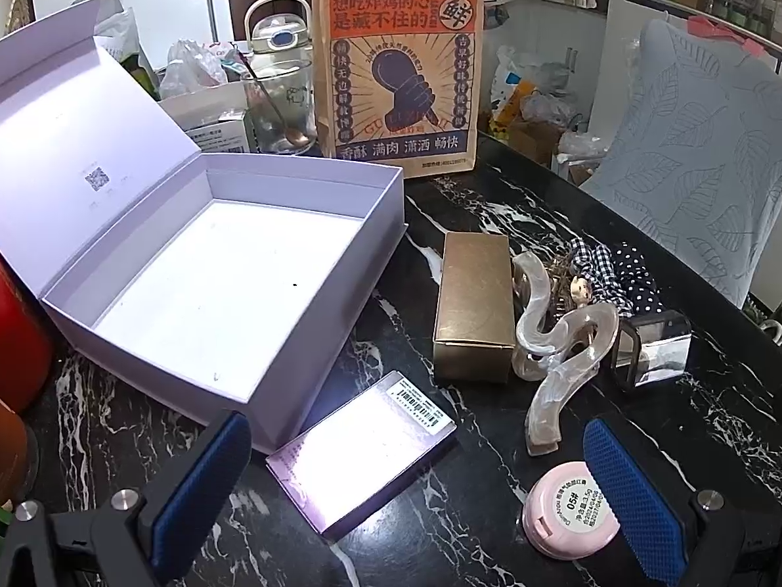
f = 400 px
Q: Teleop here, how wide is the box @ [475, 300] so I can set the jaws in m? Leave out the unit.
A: 0.04
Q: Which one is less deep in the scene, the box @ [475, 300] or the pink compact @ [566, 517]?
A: pink compact
